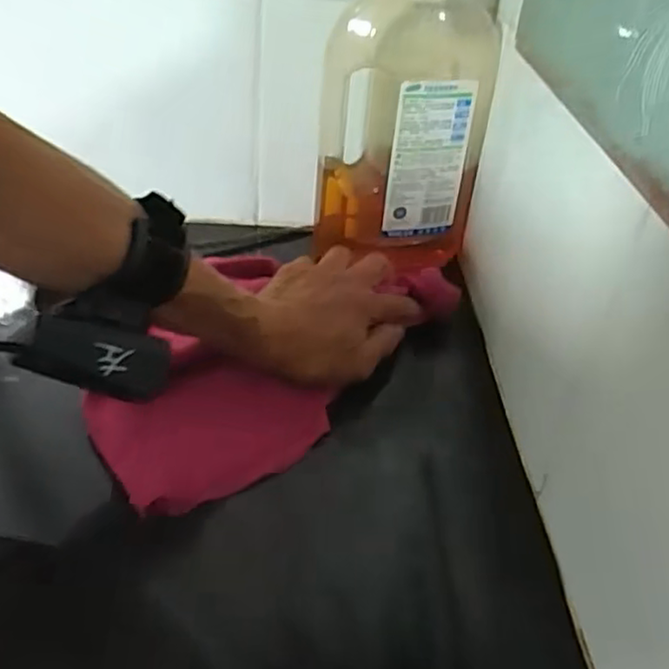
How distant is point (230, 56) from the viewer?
486mm

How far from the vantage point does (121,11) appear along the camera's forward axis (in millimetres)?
468

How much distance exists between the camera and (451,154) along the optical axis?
477mm

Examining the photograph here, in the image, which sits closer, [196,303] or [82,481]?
[196,303]

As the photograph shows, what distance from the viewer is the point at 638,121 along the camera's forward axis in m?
0.259

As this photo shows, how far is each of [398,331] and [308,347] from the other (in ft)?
0.283

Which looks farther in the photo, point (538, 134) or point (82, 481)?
point (82, 481)

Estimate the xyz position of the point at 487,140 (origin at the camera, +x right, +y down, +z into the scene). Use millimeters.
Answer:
(113, -144, 494)

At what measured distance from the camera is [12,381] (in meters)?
0.676

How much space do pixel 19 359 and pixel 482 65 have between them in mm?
348

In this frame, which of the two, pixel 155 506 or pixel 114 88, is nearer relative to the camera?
pixel 155 506

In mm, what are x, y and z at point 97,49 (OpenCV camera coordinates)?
(-176, -212, 490)

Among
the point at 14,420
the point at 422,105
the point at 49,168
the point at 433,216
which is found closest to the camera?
the point at 49,168

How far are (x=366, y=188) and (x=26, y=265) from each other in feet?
0.823

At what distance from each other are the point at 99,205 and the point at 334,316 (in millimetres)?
161

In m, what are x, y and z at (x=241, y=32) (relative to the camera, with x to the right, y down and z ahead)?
(-0.067, -0.218, 0.475)

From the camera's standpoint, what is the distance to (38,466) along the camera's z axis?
2.271 ft

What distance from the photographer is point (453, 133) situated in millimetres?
466

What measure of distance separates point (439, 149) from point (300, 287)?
5.62 inches

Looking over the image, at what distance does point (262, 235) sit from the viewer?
577 mm

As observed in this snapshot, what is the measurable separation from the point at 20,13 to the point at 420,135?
0.299m

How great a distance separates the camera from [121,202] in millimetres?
316

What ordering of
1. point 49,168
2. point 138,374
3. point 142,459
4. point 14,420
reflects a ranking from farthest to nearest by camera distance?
point 14,420 → point 142,459 → point 138,374 → point 49,168
